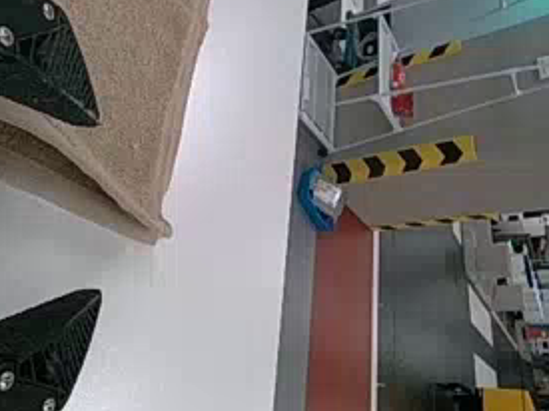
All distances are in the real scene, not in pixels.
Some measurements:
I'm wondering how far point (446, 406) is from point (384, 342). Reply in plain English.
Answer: It's about 1.83 meters.
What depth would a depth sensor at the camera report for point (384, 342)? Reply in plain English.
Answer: About 3.01 meters.
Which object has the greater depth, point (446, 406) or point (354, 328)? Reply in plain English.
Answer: Point (446, 406), by depth.
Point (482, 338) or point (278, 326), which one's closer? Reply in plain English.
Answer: Point (278, 326), I think.
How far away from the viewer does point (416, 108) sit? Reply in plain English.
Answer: 2.29 meters from the camera.
